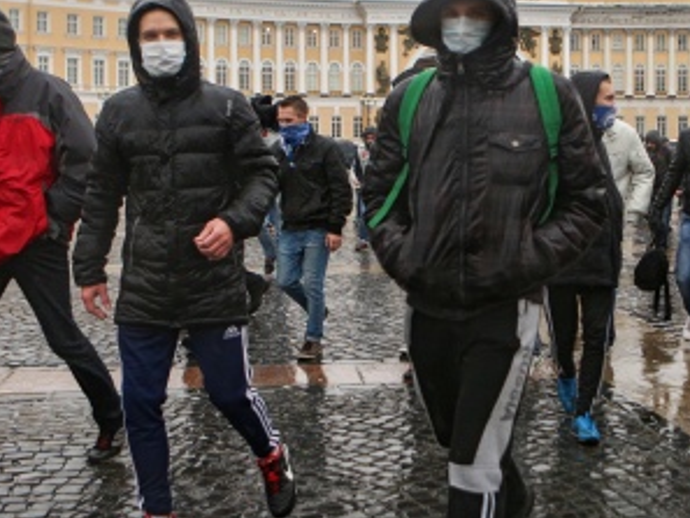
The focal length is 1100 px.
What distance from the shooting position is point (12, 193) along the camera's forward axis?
4902 millimetres

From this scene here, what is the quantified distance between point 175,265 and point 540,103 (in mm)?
1604

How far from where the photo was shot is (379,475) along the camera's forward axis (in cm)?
503

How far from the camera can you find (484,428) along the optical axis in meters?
3.17

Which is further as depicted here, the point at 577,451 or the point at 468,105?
the point at 577,451

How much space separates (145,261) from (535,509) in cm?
184

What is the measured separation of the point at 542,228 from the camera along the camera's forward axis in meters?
3.23

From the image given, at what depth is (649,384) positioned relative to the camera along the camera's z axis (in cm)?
694

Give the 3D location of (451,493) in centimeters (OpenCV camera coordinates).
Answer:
(32, 69, 322)

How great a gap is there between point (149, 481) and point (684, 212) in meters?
5.54

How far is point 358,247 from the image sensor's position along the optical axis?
17.2 m

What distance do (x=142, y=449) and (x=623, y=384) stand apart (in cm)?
378

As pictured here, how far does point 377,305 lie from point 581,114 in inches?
310

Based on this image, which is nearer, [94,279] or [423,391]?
[423,391]

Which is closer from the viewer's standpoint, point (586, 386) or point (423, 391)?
point (423, 391)

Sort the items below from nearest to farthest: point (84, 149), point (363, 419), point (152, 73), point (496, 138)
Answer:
point (496, 138)
point (152, 73)
point (84, 149)
point (363, 419)

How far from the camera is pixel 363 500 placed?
464cm

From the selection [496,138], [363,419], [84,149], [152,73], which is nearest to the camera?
[496,138]

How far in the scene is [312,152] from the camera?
27.7 feet

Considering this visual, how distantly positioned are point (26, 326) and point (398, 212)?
7.39 metres

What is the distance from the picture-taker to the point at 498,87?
324cm

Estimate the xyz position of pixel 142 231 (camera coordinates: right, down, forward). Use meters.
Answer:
(-0.75, -0.10, 4.23)

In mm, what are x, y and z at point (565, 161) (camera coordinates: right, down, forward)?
(660, -292, 3247)
